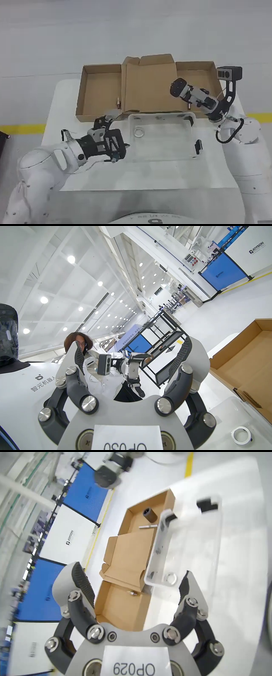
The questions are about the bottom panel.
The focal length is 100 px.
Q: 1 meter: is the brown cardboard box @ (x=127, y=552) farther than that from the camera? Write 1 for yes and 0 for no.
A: 0
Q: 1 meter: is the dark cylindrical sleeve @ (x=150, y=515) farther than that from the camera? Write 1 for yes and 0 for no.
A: 0
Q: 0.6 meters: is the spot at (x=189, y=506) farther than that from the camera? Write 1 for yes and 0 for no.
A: 0
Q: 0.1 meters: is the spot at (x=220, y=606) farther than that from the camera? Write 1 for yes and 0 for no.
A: 1
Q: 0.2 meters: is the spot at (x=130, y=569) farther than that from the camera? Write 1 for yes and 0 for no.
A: 1
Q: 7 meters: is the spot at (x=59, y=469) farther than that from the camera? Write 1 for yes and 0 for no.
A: 0
